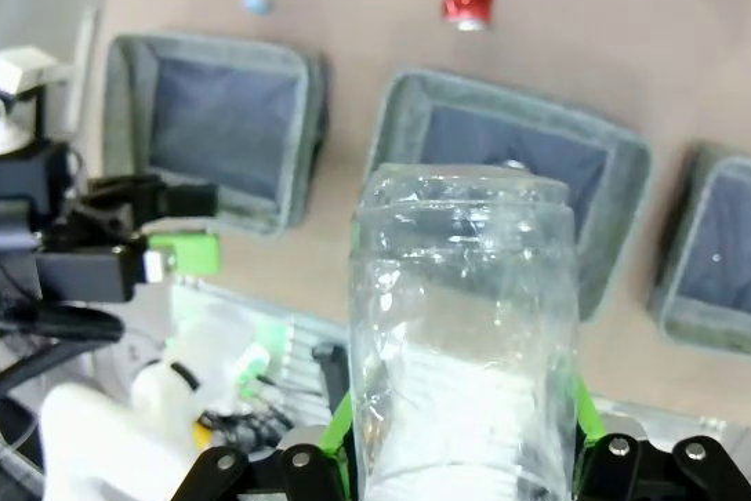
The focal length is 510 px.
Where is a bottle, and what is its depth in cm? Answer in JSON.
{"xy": [463, 355], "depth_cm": 11.2}
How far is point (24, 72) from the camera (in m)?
0.203
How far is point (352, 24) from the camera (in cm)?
54.9
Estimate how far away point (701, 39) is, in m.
0.490
